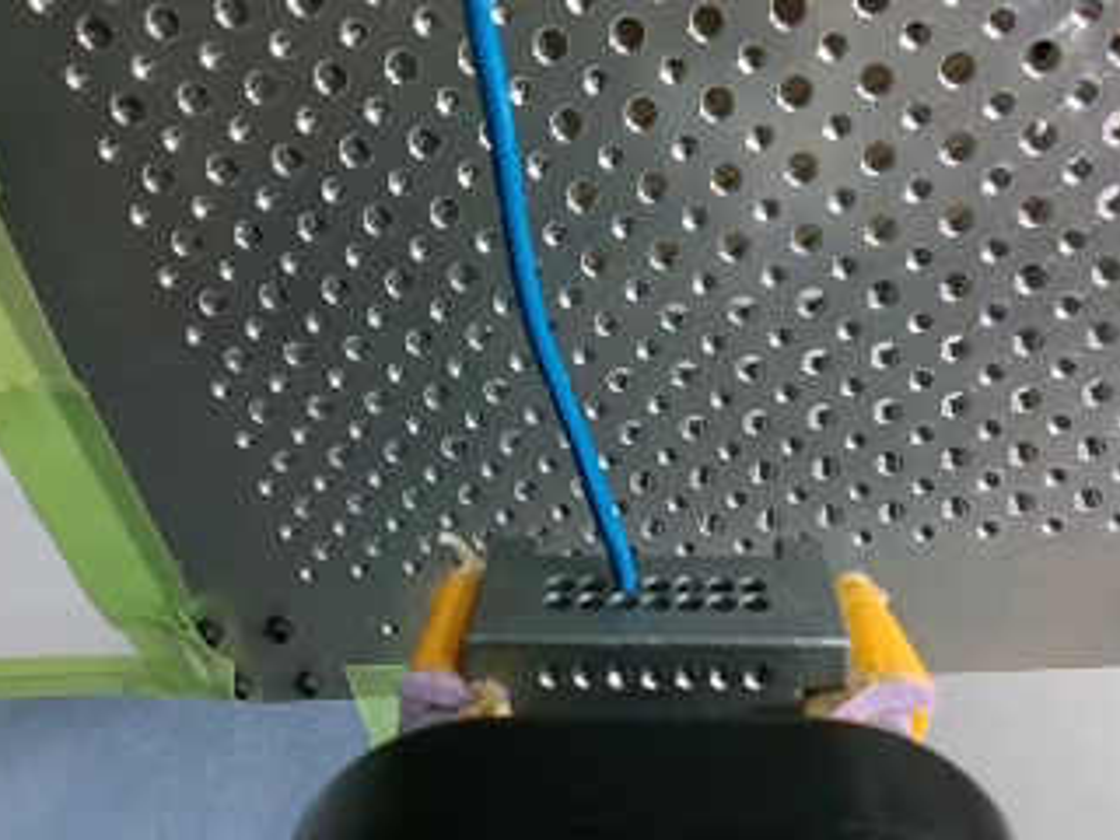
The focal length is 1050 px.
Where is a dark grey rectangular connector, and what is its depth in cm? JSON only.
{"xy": [719, 642], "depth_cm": 11.8}
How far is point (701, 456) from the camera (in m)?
0.34
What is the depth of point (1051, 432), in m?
0.32
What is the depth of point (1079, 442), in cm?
32.5
